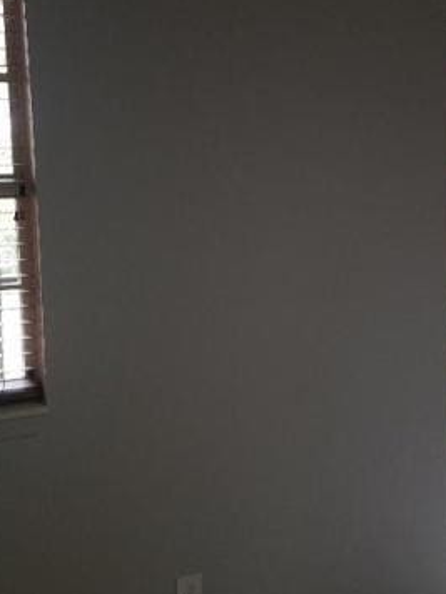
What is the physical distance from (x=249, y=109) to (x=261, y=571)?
139 cm

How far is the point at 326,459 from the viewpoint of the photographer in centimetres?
281

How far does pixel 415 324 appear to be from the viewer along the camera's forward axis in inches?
113

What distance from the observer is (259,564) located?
277cm

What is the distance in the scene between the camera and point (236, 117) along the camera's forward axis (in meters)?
2.57

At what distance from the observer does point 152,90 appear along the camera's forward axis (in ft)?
8.09

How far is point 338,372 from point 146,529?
28.8 inches

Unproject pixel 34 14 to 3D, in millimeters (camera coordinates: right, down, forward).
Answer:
(-490, -738, 2326)

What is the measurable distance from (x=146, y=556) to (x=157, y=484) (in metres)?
0.21

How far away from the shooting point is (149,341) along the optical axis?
2560 mm

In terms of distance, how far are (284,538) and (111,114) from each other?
4.50 feet

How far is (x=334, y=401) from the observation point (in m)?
2.80

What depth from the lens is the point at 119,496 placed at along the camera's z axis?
260 cm

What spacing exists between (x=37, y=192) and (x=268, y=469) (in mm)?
1070

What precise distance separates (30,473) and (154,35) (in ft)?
4.06

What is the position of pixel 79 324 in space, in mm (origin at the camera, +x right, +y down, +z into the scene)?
(-388, 72, 2485)

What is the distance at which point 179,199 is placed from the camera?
254cm

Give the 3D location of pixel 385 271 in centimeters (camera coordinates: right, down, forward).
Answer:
(51, -8, 280)
